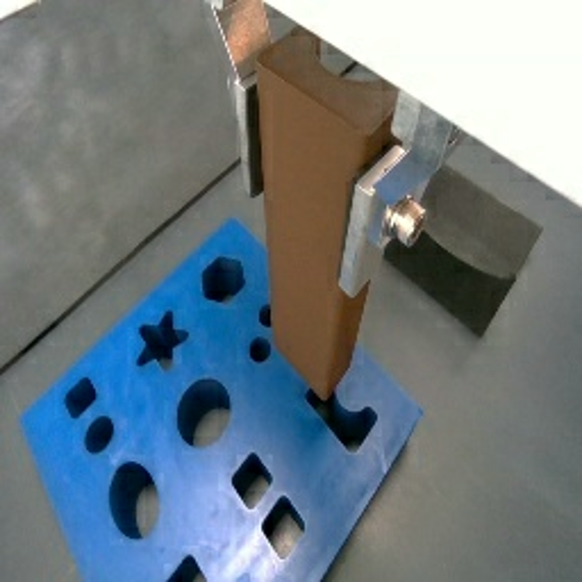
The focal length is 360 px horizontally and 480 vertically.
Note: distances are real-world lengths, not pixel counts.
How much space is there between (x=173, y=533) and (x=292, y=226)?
0.185 m

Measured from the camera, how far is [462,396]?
0.325 m

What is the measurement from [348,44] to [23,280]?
0.400 meters

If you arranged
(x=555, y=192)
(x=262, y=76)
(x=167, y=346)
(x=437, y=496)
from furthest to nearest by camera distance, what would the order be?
(x=555, y=192), (x=167, y=346), (x=437, y=496), (x=262, y=76)

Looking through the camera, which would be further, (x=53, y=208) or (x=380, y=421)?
(x=53, y=208)

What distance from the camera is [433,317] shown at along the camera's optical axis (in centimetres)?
36.3

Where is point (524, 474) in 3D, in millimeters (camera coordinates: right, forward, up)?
(200, 293, -113)

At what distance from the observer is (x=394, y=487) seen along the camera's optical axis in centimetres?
29.5

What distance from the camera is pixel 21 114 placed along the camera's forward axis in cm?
35.8

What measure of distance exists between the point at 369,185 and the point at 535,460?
0.295 meters

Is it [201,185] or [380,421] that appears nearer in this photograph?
[380,421]

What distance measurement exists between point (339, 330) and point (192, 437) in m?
0.191

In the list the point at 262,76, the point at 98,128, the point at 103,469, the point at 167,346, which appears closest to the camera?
the point at 262,76

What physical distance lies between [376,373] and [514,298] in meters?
0.190

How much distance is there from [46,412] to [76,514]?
0.240 feet

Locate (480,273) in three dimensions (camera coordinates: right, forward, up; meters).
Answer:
(0.173, 0.312, 0.013)

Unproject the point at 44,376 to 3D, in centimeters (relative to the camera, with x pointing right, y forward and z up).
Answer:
(-24.3, 35.7, -6.3)

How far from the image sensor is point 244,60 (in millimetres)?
130

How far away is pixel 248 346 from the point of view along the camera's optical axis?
30.3 centimetres

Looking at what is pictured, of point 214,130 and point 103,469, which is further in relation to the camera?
point 214,130

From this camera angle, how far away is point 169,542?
0.241 metres

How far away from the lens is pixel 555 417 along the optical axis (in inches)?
12.30

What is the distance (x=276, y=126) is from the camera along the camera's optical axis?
0.135 metres
